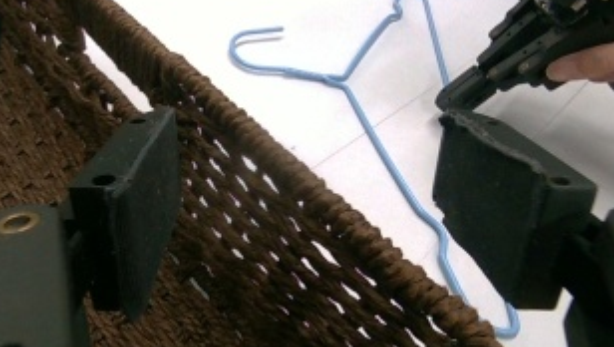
- point (206, 276) distance from viewpoint: 216 millimetres
- true distance point (551, 280) to point (547, 192): 19 millimetres
- point (309, 258)/point (547, 192) farther from lens: point (309, 258)
- estimated depth of point (491, 298): 264 millimetres
- closer to viewer point (230, 74) vs point (551, 280): point (551, 280)
- range point (309, 258) to point (206, 276): 90 millimetres
